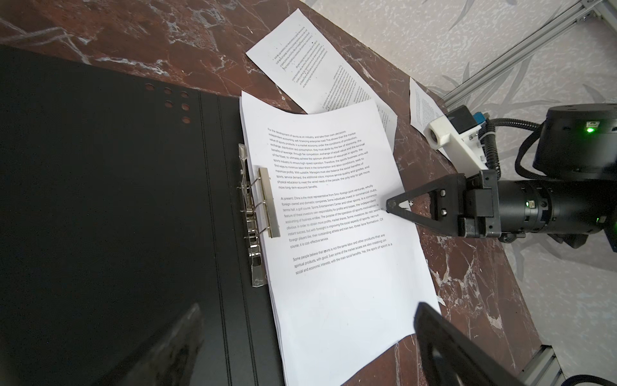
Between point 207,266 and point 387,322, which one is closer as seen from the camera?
point 207,266

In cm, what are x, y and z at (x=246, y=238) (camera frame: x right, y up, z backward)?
(-6.0, -4.2, -21.1)

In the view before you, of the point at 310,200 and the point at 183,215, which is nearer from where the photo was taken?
the point at 183,215

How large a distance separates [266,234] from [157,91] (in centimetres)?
17.2

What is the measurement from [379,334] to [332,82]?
38.0cm

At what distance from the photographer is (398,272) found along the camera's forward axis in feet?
1.036

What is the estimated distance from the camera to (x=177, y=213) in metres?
0.188

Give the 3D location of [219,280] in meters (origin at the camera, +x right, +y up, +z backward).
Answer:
(-0.077, -0.072, -0.188)

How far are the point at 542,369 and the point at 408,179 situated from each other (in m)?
0.493

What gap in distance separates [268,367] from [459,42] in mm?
829

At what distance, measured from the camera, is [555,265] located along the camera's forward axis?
55.4cm

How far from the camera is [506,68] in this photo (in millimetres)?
672

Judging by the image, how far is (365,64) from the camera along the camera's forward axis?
0.510 meters

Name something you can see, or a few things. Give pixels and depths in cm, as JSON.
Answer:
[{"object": "metal clip bar", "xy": [268, 202], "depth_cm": 21.4}, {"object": "open folder", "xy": [100, 200], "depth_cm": 16.2}, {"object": "top sheet", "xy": [334, 267], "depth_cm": 25.6}]

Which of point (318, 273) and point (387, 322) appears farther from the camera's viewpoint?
point (387, 322)

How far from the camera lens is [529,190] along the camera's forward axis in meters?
0.235

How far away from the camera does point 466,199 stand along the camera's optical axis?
0.241 metres

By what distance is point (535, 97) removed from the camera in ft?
2.018
